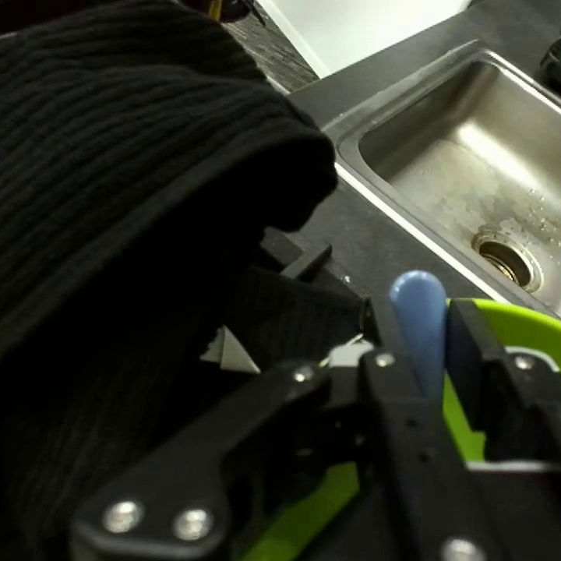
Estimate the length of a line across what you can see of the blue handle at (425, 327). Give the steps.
Real size ≈ 3.6 cm
Edges: (411, 270), (442, 396)
Apparent size = √((442 - 411)² + (396 - 270)²) = 130 px
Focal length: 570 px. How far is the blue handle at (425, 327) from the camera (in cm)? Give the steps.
Distance = focal length · real size / apparent size = 570 · 3.6 / 130 = 15.8 cm
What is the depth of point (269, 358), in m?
0.259
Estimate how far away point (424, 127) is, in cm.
87.4
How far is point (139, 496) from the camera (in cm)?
8.5
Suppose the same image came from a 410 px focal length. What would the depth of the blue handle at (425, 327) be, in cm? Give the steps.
Distance = focal length · real size / apparent size = 410 · 3.6 / 130 = 11.4 cm
